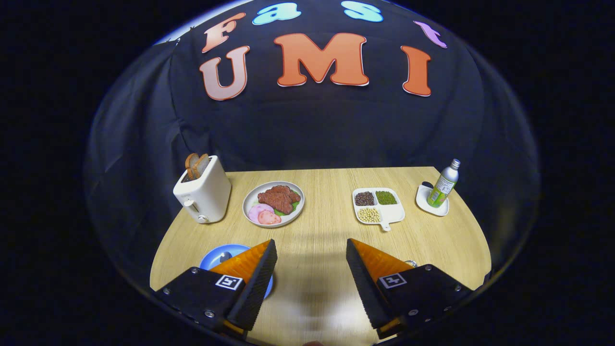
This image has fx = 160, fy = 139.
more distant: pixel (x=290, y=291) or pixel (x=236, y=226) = Pixel (x=236, y=226)
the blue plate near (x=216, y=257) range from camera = 310 mm
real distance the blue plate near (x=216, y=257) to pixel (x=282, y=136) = 620 mm
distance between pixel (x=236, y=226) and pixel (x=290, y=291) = 283 mm
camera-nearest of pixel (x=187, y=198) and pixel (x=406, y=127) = Pixel (x=187, y=198)
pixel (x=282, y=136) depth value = 705 mm
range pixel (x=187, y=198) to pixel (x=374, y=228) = 538 mm
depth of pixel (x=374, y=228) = 393 mm
